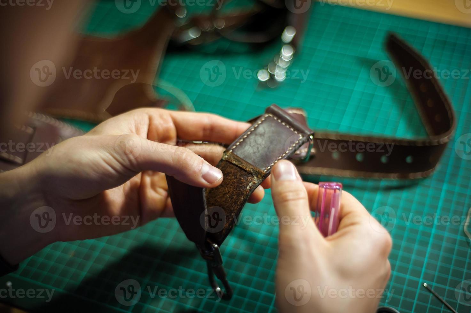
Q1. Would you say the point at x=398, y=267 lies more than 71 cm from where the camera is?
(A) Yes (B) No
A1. B

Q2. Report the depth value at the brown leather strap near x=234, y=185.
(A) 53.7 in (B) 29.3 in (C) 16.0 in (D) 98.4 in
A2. C

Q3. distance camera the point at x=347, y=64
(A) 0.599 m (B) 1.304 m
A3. A

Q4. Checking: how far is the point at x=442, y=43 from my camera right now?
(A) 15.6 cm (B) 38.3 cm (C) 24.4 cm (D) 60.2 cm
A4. D

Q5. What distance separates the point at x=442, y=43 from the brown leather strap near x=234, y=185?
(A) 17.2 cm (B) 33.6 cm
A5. B

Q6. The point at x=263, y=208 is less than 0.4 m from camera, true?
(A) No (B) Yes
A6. A

